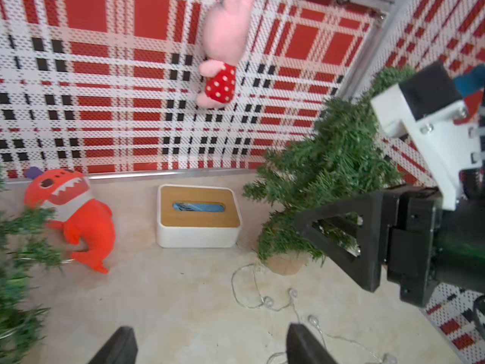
| L/R of the tree near column 326, row 168 w.r.t. gripper | right |
